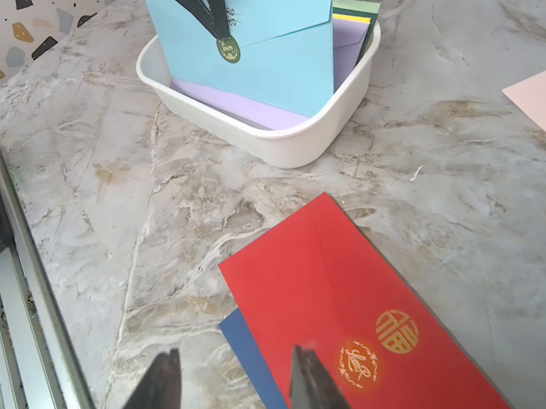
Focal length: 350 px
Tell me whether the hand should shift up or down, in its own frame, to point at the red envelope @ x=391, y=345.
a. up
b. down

b

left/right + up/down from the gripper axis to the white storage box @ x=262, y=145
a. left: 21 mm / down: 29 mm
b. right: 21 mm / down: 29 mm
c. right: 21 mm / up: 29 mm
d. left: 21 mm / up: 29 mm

b

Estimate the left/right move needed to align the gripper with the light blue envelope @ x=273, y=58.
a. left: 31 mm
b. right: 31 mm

b

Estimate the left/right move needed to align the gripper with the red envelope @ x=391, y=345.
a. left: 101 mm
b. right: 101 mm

b

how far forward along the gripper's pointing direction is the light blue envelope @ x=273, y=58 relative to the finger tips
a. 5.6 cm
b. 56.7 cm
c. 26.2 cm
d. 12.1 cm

c

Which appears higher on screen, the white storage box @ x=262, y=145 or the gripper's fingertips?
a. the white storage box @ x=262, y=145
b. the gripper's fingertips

a

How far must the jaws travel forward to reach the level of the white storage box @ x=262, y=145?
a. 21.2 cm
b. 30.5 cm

a

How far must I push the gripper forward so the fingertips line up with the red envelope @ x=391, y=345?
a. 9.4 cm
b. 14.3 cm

a

